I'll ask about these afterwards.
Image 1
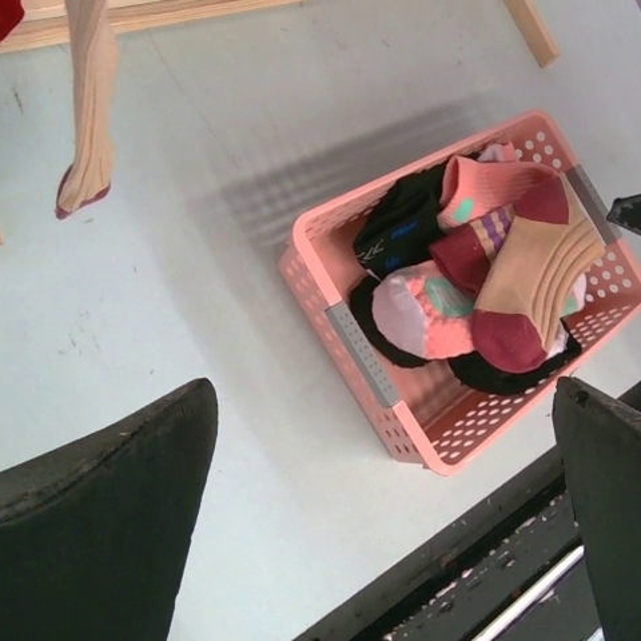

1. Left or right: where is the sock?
right
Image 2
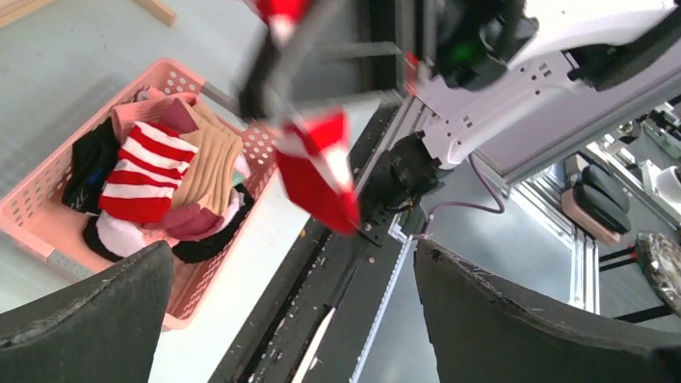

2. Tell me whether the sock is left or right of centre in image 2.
left
